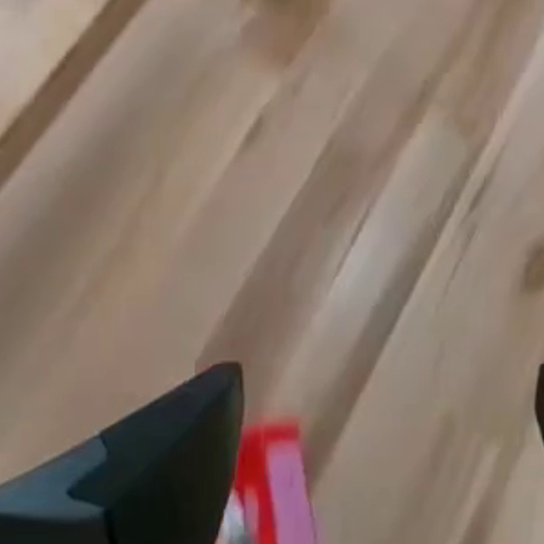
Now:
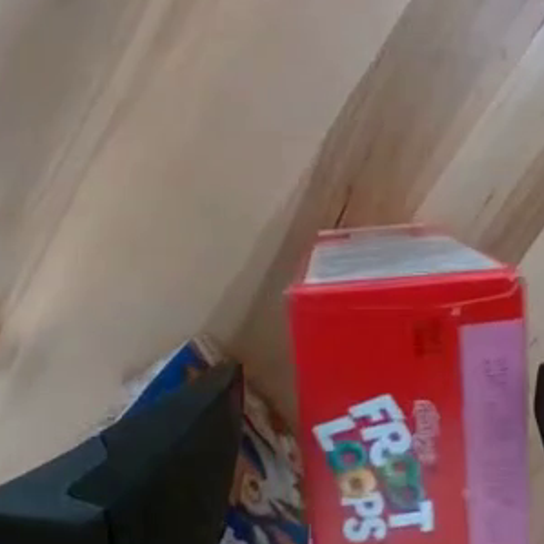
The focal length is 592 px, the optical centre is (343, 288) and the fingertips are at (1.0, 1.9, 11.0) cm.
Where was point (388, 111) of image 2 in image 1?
[241, 336]
